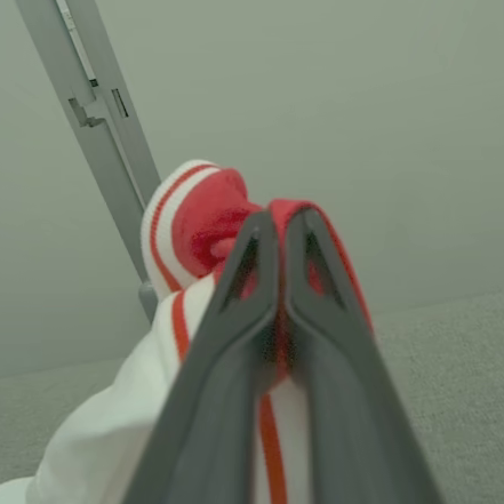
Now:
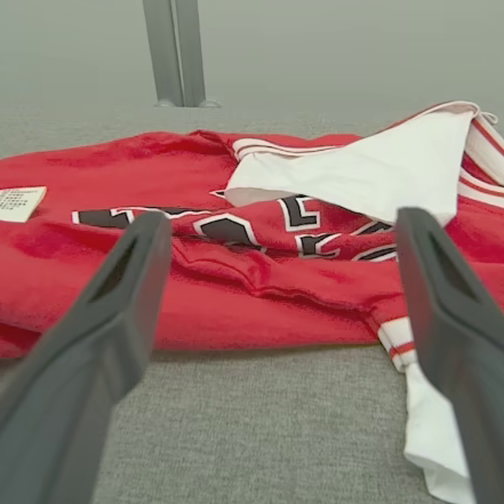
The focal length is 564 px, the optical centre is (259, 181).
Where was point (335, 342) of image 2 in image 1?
out of view
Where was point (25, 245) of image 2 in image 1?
out of view
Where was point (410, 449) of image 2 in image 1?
out of view
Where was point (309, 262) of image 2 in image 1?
out of view
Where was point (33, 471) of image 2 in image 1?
on the gripper
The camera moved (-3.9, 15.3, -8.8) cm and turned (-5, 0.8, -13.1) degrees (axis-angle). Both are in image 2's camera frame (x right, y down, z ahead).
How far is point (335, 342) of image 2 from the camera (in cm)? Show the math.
Same point in image 1: out of view, so can't triangulate
Depth ≈ 24.4 cm
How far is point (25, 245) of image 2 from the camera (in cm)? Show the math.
Same point in image 1: out of view, so can't triangulate
Depth ≈ 26.2 cm
